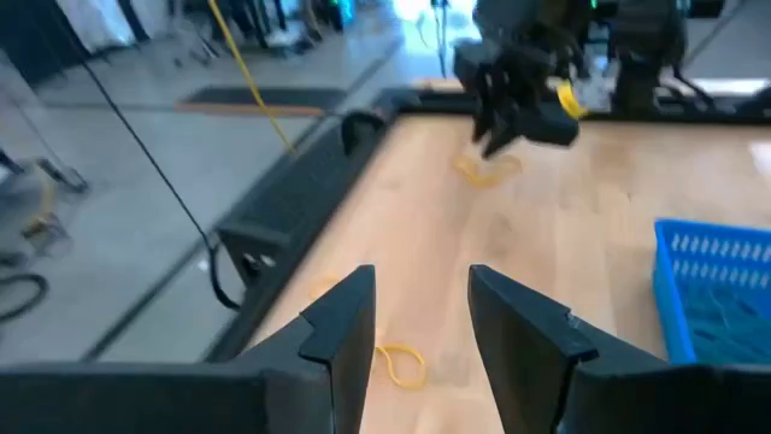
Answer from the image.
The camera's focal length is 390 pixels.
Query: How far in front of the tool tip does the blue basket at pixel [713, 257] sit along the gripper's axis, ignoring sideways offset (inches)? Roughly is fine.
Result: 8 inches
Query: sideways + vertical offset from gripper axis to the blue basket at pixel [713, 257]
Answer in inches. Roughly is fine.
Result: 10 inches to the right, 3 inches down
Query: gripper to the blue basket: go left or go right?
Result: right
